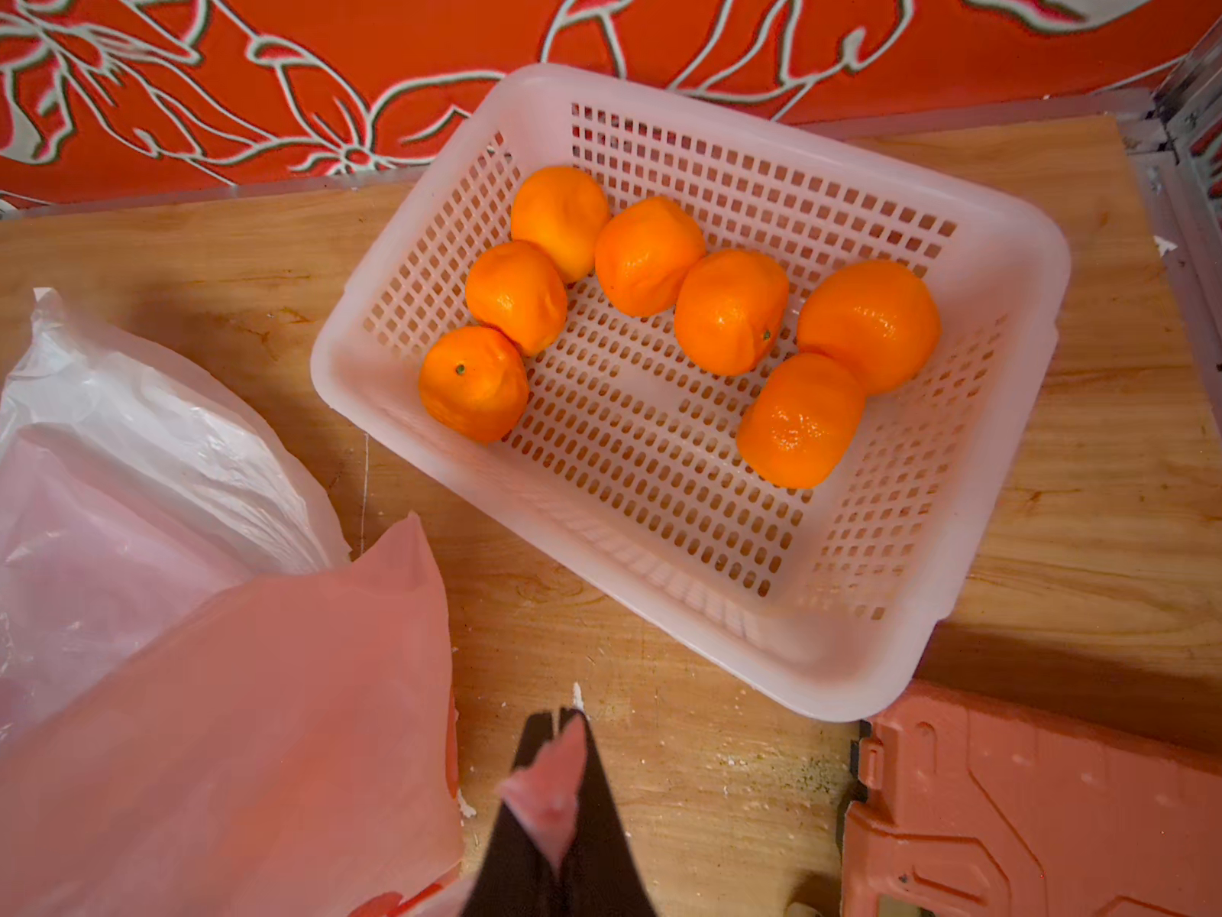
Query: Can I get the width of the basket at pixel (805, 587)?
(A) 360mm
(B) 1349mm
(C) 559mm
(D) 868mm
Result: A
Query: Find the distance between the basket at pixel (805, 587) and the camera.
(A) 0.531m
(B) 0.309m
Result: B
